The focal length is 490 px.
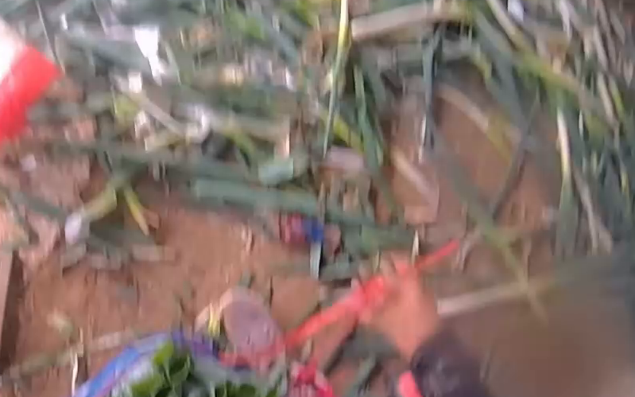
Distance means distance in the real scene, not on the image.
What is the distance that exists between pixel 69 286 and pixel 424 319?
79.6 cm

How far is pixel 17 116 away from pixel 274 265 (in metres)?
0.617

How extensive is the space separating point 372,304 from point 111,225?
25.09 inches

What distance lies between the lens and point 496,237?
1250 mm

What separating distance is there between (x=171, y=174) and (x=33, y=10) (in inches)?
19.42

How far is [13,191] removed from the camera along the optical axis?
0.914 metres

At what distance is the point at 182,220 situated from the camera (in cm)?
103.1

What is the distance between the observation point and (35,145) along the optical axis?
929mm

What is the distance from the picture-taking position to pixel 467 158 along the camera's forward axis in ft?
3.988

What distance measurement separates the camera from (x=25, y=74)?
2.333 feet

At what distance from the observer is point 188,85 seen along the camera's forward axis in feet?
3.053

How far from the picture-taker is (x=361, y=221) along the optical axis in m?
1.149

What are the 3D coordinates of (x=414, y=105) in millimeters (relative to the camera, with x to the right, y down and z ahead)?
(244, -229, 1174)

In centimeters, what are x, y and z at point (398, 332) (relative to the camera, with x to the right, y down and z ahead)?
(9.7, 14.7, 53.9)

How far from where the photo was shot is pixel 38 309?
0.924 meters

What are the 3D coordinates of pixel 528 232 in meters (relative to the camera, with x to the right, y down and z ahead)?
(0.594, 0.073, 1.276)
